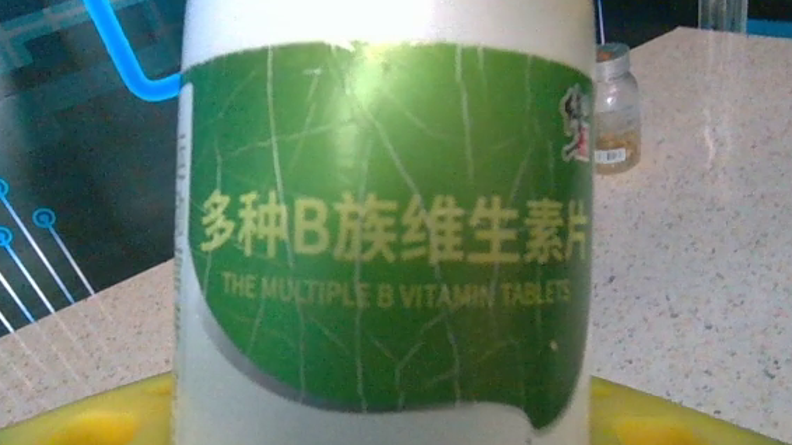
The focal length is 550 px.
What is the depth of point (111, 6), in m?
0.435
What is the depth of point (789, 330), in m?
0.276
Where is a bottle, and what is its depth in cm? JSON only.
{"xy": [385, 221], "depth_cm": 4.7}
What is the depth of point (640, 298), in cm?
32.1
